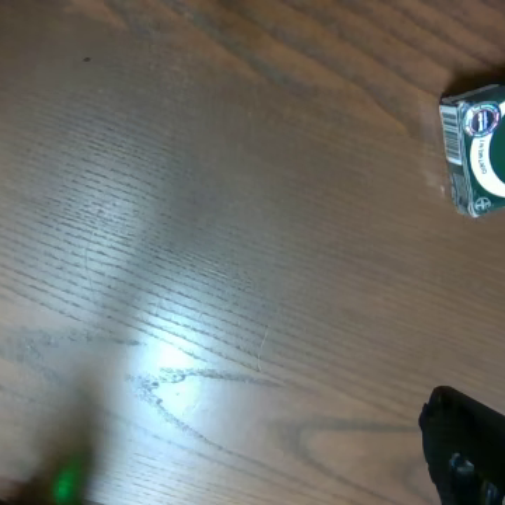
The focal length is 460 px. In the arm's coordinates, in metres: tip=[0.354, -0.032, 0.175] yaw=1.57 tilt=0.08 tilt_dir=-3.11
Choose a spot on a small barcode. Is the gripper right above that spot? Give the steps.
Small barcode: at (448, 111)
Spot straight below the gripper: (196, 195)
Gap right in the image: about 0.130 m
Gap up in the image: about 0.051 m
Image right, in the arm's axes = (cos(yaw), sin(yaw)) = (cos(1.57), sin(1.57)) = (0.001, 1.000)
Image up, in the arm's axes = (-sin(yaw), cos(yaw)) = (-1.000, 0.001)
Move = gap right * image right + gap up * image up = 0.130 * (0.001, 1.000) + 0.051 * (-1.000, 0.001) = (-0.051, 0.130) m
Goal = tip + move = (0.354, -0.032) + (-0.051, 0.130) = (0.303, 0.098) m
Length of the move = sqrt((-0.051)^2 + 0.130^2) = 0.140 m
Lined up (within 0.02 m)? 0.140 >= 0.02, so no
